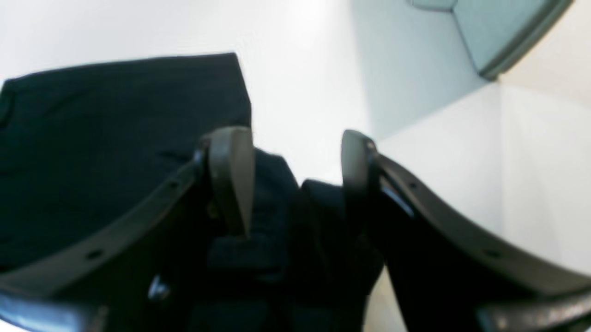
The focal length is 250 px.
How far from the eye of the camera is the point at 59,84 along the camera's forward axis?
0.654 ft

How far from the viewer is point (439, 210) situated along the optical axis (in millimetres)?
68

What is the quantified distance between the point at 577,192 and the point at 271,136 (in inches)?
11.04

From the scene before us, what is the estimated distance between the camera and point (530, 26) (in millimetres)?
210

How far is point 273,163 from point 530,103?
0.284m

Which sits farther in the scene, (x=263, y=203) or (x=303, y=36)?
(x=303, y=36)

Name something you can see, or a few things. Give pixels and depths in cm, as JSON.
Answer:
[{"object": "T-shirt", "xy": [115, 138], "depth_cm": 18.8}]

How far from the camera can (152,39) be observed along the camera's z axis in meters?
0.233

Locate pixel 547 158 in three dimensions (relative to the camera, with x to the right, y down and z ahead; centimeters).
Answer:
(23.9, -0.7, 23.7)

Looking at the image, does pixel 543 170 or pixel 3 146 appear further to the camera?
pixel 543 170

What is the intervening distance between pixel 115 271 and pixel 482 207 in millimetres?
245

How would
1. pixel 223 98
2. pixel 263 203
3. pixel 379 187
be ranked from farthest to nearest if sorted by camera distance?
pixel 223 98, pixel 263 203, pixel 379 187

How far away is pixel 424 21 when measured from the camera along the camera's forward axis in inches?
11.78

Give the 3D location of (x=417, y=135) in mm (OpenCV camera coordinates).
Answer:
(109, -28, 228)

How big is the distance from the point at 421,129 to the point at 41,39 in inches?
13.63

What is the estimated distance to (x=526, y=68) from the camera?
289 millimetres

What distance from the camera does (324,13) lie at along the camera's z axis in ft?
0.921

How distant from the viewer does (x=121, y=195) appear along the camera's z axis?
17.1 cm
